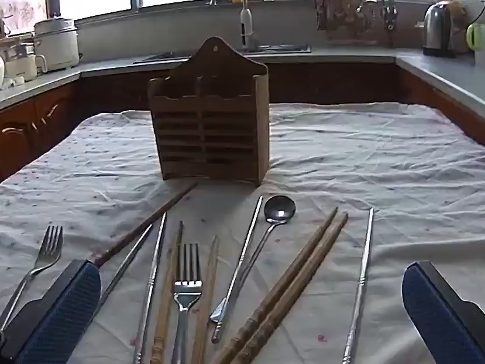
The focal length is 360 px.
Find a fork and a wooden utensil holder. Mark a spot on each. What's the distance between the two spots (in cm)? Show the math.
Fork: pixel (189, 285), depth ≈ 29.1 cm
Wooden utensil holder: pixel (208, 107), depth ≈ 44.6 cm
Difference in the image plane ≈ 17.0 cm
Depth difference = 44.6 - 29.1 = 15.5 cm
Straight-line distance = √(difference in the image plane² + depth difference²) = √(17.0² + 15.5²) = 23.0 cm
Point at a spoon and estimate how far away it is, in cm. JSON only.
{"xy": [279, 208], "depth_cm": 38.5}
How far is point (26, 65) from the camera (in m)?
1.485
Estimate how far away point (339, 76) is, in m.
1.420
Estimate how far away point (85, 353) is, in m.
0.217
